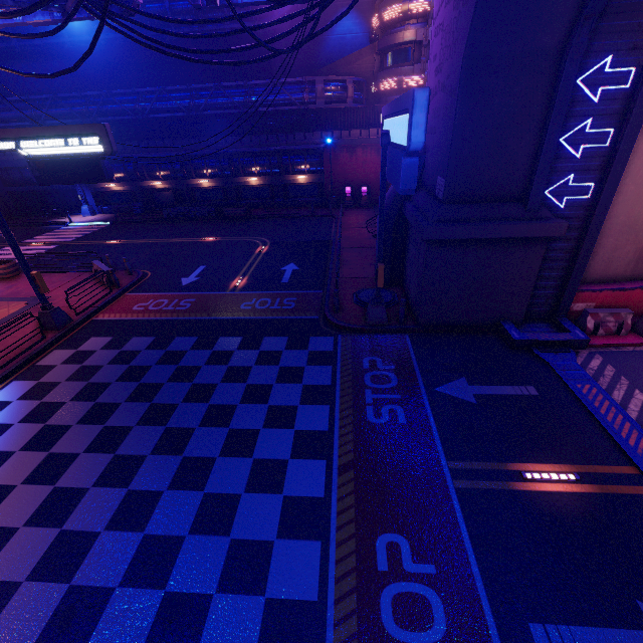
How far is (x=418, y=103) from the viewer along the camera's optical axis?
5102 millimetres

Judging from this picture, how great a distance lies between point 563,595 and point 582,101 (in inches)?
465

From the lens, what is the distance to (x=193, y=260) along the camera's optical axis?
21.1m

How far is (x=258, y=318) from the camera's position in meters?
14.0

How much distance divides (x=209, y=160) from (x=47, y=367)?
27.2 metres

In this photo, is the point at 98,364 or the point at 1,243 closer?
the point at 98,364

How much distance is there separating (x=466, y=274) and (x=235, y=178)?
28.1 m

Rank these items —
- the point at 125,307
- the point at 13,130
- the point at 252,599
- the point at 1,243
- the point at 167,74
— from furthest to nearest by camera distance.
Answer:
the point at 167,74, the point at 1,243, the point at 125,307, the point at 13,130, the point at 252,599

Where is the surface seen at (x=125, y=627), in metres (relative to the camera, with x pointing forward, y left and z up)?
(5.34, 3.26, -5.08)

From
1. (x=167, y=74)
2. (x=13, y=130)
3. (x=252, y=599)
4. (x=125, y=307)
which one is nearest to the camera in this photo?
(x=252, y=599)

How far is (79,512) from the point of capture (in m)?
7.04

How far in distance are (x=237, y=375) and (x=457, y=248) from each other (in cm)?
860

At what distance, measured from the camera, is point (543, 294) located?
12.0 m

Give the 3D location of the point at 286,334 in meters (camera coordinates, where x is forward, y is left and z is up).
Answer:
(12.88, 1.39, -0.50)

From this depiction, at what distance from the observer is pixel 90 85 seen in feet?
114

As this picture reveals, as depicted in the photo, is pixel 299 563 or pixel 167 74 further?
pixel 167 74

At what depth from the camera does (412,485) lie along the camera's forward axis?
284 inches

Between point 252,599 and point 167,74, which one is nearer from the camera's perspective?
point 252,599

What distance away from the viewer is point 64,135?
1000 cm

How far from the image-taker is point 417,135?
5.32 metres

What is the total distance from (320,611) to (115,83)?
52857mm

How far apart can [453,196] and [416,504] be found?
9093 millimetres

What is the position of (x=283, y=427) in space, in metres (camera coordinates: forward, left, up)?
(8.80, 1.03, -2.90)
